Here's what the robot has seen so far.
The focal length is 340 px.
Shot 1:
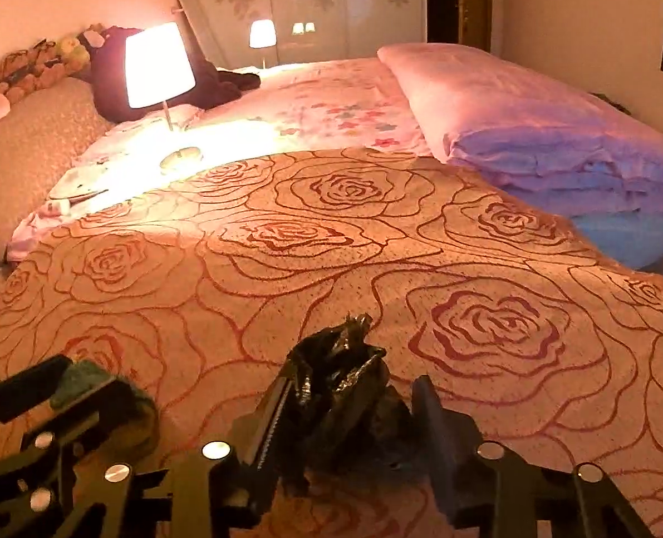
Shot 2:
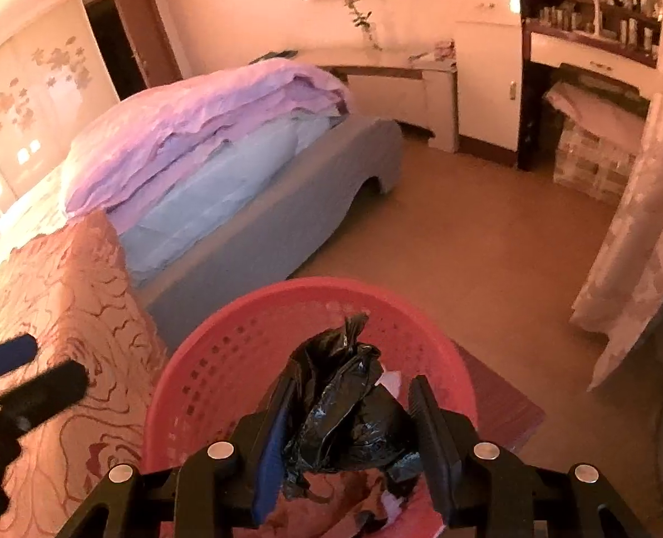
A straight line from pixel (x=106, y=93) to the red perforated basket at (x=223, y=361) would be 152.7 inches long.
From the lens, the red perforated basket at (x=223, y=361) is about 9.7 inches away.
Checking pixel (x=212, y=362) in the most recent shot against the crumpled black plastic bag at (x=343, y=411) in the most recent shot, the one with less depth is the crumpled black plastic bag at (x=343, y=411) in the most recent shot.
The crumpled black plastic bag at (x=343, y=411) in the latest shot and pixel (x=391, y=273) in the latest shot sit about 35.8 inches from each other.
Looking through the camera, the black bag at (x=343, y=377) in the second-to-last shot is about 4.1 inches away.
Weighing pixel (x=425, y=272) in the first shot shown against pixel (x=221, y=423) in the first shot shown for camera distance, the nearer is pixel (x=221, y=423) in the first shot shown.
